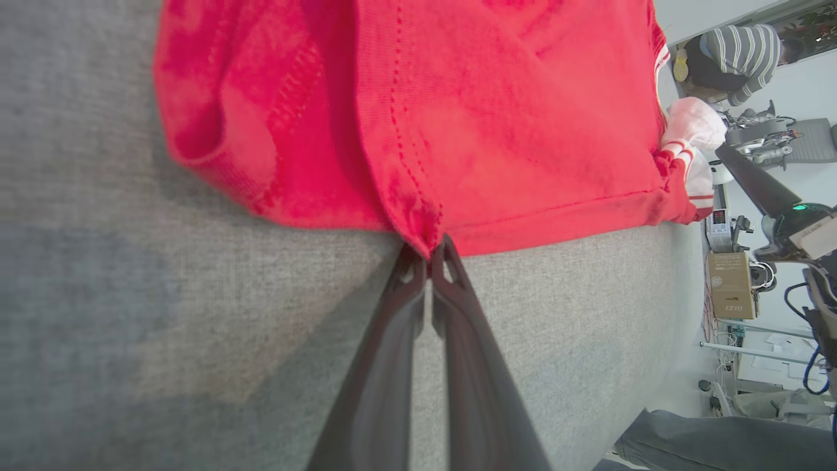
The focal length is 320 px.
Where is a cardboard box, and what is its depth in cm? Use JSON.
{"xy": [734, 306], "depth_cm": 205.7}
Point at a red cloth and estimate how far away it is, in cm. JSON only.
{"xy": [426, 118], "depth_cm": 10.5}
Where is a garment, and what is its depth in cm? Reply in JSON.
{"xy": [745, 48], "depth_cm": 182.6}
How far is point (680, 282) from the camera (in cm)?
32.7
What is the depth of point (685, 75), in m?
2.155
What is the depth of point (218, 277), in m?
0.069
